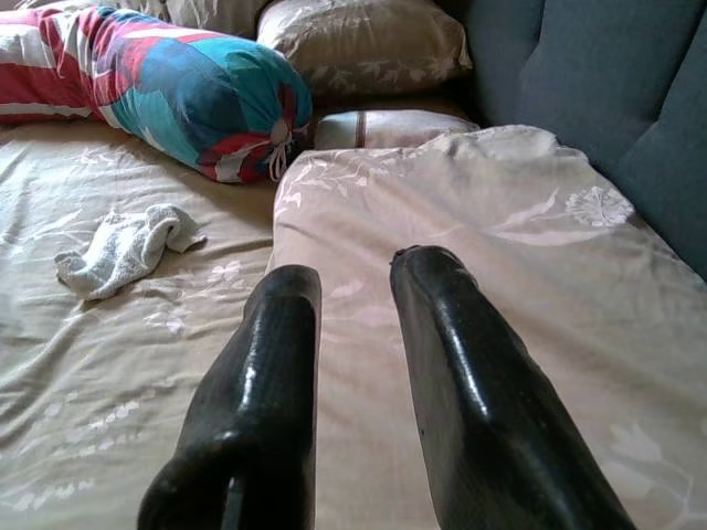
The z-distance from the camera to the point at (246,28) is 0.82 m.
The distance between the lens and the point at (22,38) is 0.74 m.
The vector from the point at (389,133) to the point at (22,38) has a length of 0.65 m.
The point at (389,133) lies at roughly 0.61 m from the camera.
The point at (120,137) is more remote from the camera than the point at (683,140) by 0.41 m.
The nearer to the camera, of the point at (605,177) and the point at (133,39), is the point at (605,177).
